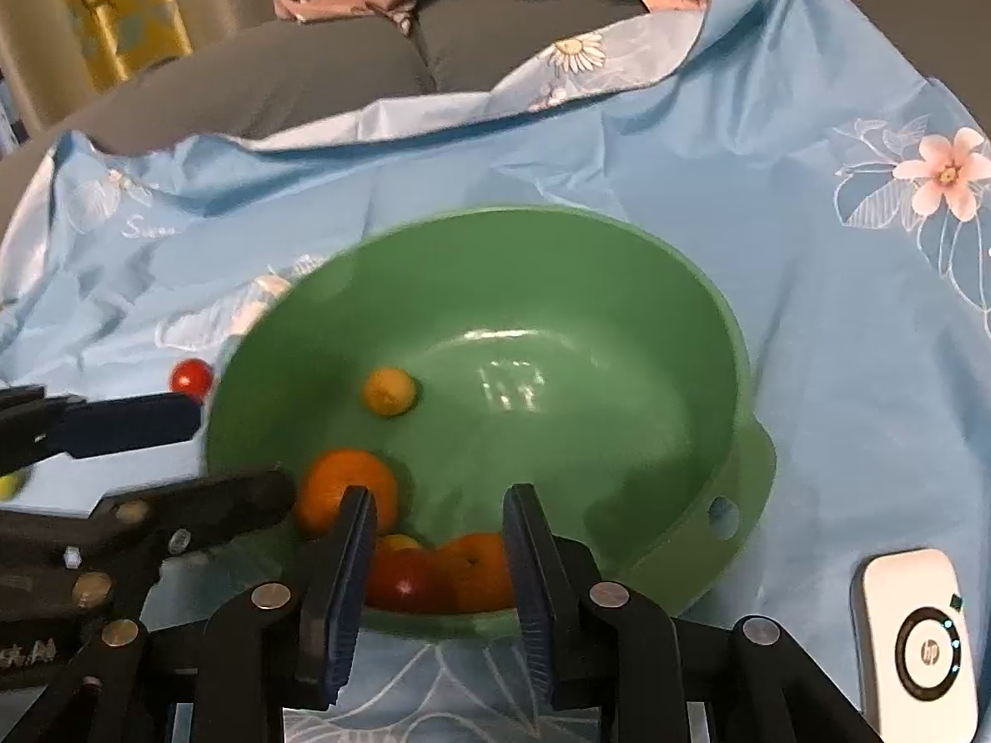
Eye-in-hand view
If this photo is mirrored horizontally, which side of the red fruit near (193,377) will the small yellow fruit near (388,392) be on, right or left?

left

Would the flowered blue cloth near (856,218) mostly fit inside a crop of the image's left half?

no

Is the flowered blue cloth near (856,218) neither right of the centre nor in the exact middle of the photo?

no

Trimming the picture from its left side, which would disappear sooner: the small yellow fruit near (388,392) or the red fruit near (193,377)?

the red fruit

